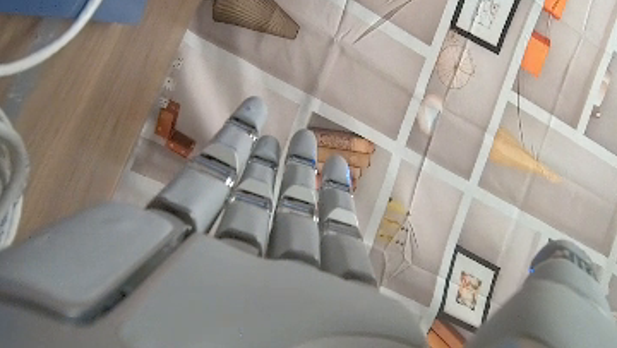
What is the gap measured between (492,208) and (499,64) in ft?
0.71

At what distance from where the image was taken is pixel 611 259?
25.54 inches

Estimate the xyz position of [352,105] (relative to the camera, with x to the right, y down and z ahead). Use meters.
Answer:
(0.067, -0.094, 0.561)

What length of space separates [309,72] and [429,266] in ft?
1.09

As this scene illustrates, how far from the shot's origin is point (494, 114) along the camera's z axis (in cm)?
60.1

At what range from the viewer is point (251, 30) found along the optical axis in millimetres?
536

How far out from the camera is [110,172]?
0.45 meters

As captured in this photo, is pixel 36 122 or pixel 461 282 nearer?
pixel 36 122

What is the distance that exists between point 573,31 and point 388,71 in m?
0.35

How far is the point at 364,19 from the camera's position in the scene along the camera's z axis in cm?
56.3

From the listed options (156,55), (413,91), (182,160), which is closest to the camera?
(156,55)

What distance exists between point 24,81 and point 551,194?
0.70m

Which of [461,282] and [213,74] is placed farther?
[461,282]

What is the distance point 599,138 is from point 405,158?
36.7 centimetres

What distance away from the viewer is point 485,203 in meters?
0.60

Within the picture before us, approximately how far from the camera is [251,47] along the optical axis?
0.54 meters

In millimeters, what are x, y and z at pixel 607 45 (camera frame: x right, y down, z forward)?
(526, -209, 633)

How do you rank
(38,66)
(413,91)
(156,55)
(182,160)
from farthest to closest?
(413,91)
(182,160)
(156,55)
(38,66)

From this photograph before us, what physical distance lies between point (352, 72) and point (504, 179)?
0.30 metres

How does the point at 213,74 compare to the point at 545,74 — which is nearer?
the point at 213,74

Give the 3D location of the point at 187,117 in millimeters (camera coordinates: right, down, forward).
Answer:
(-160, -70, 522)

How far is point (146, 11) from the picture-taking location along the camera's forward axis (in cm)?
37.2

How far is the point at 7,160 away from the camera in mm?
205
